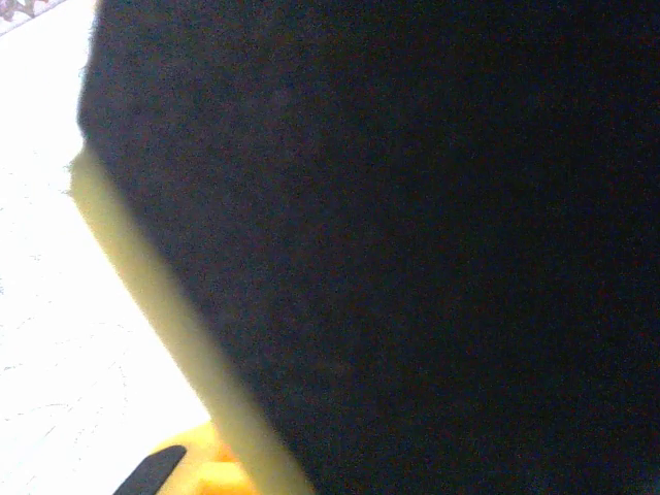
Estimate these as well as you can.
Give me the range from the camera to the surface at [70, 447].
166 millimetres

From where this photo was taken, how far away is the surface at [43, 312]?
198 millimetres

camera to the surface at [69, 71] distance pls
296 millimetres

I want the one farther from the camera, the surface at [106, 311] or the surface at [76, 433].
the surface at [106, 311]

